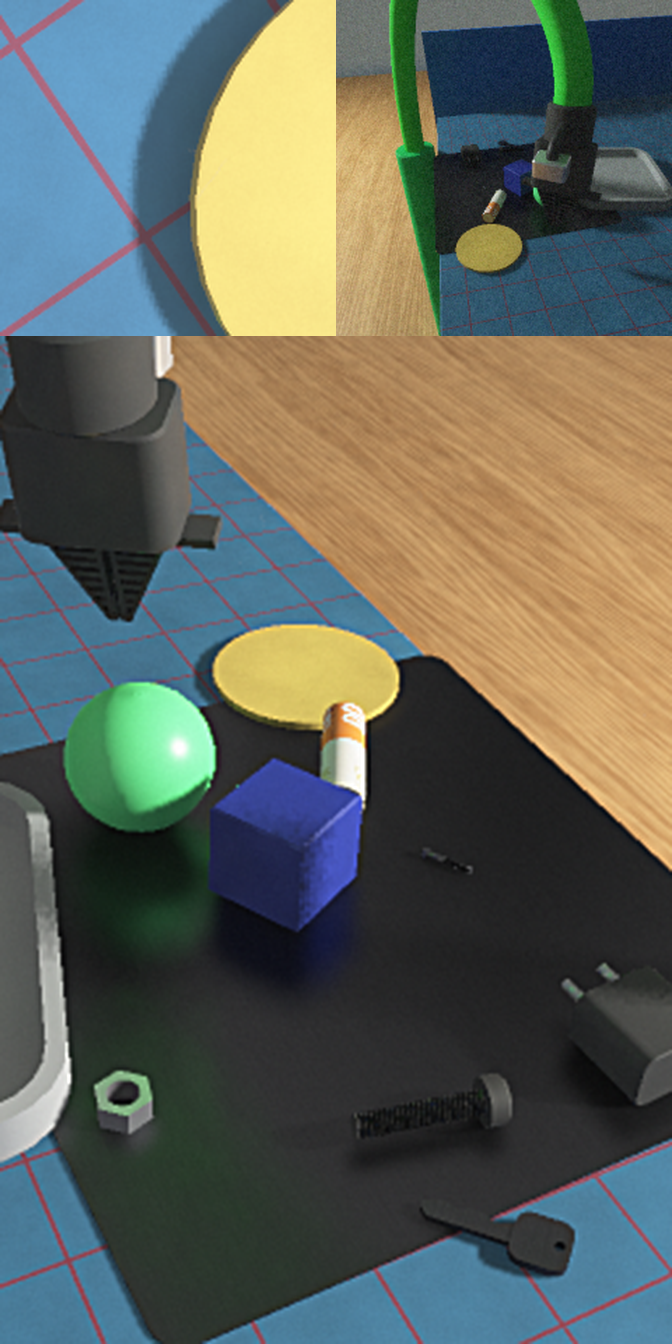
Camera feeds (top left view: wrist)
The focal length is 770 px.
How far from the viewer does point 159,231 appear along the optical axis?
0.156m

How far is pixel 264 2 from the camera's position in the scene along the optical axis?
16.0cm

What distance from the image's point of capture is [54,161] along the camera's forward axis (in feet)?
0.492

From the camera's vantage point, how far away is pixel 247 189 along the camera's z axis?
155mm
